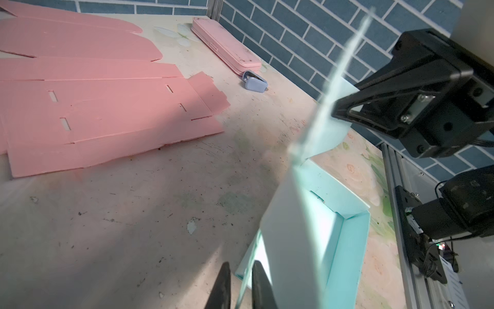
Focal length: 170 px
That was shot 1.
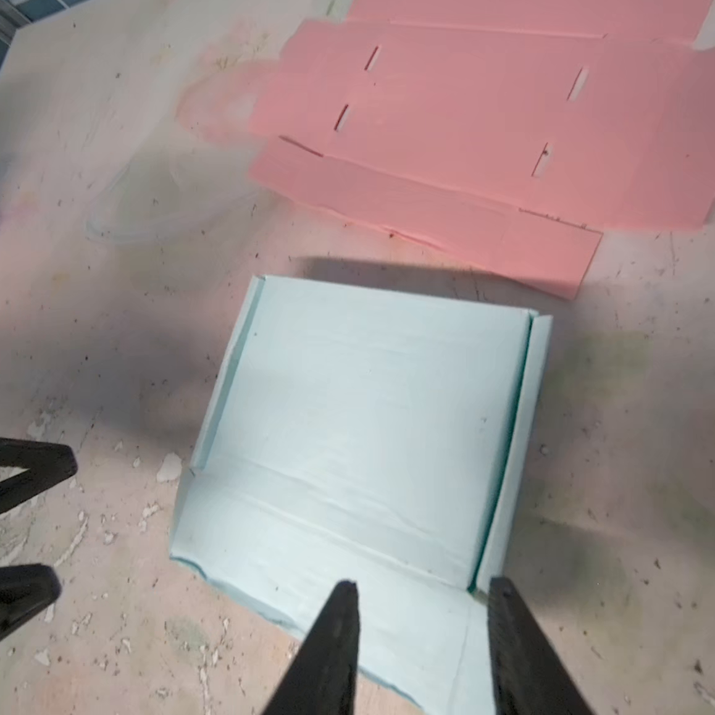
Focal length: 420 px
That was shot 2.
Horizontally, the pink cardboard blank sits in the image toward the right.
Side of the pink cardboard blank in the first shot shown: left.
